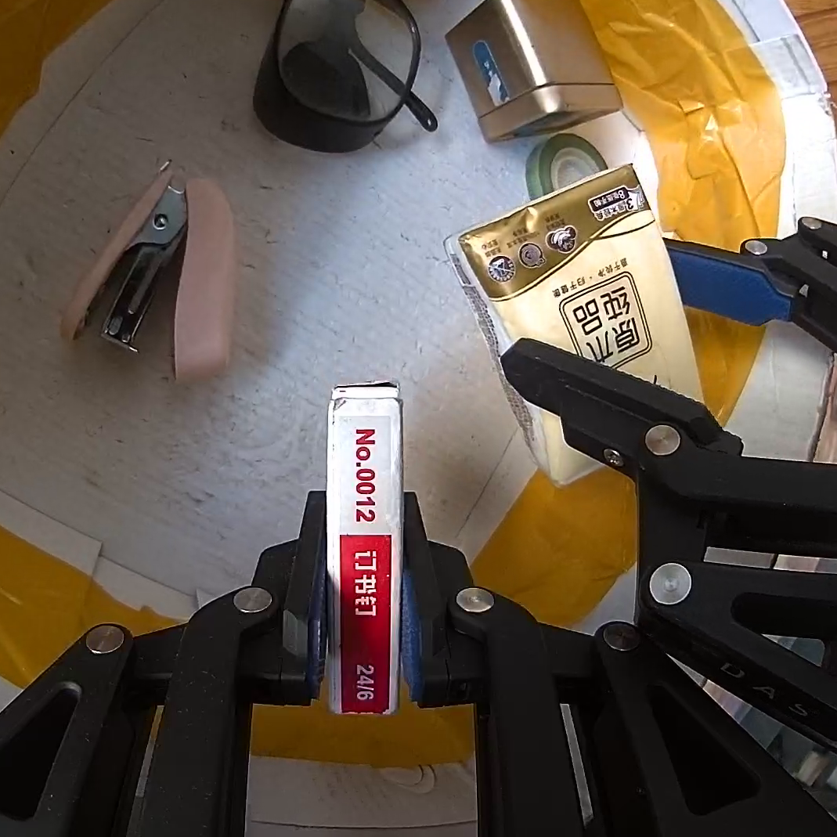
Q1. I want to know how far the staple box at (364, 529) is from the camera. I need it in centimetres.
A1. 8.8 centimeters.

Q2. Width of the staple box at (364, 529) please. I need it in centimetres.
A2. 1.4 centimeters.

